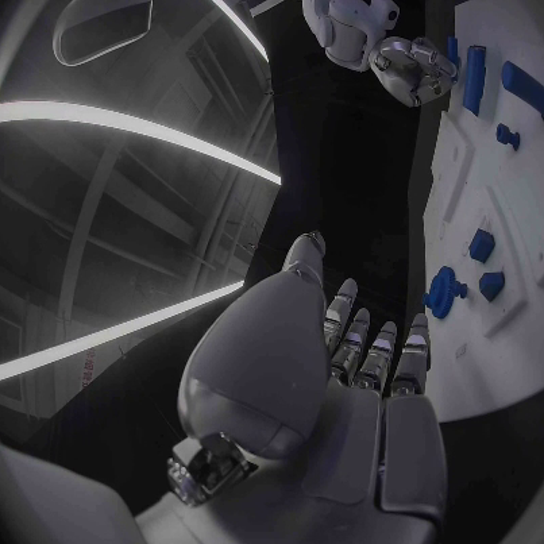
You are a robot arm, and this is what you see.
| the surface at x=325, y=73 depth (from camera) (inches) | 35.2 |
| the surface at x=293, y=126 depth (from camera) (inches) | 53.3 |
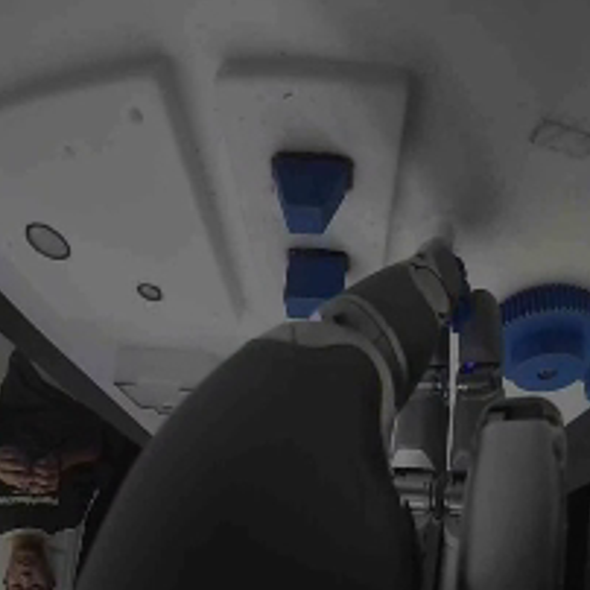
| the surface at x=51, y=86 depth (from camera) (inches) | 4.5 |
| the surface at x=97, y=322 depth (from camera) (inches) | 8.5 |
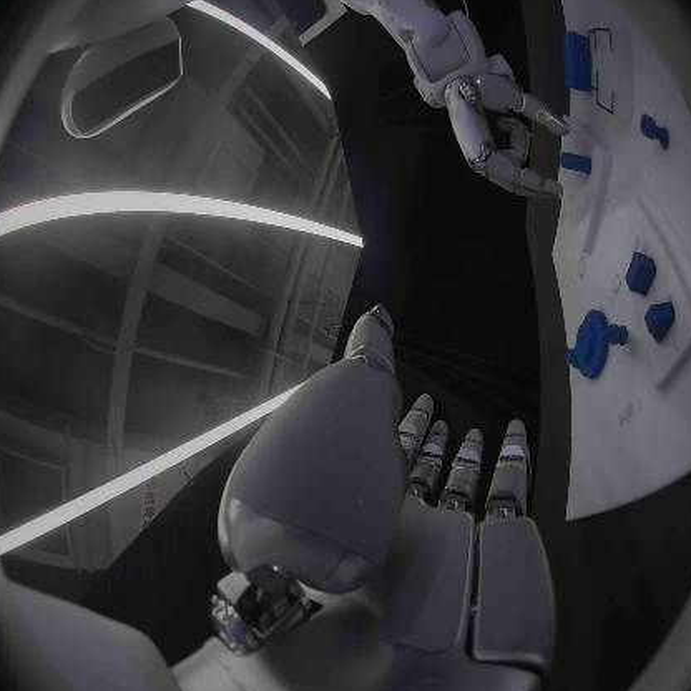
| the surface at x=396, y=155 depth (from camera) (inches) | 46.8 |
| the surface at x=175, y=243 depth (from camera) (inches) | 62.9 |
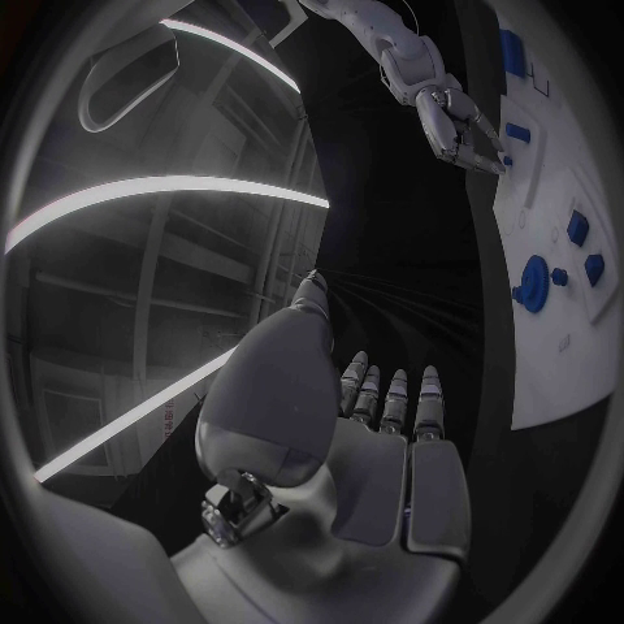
| the surface at x=341, y=155 depth (from camera) (inches) | 49.6 |
| the surface at x=338, y=174 depth (from camera) (inches) | 56.5 |
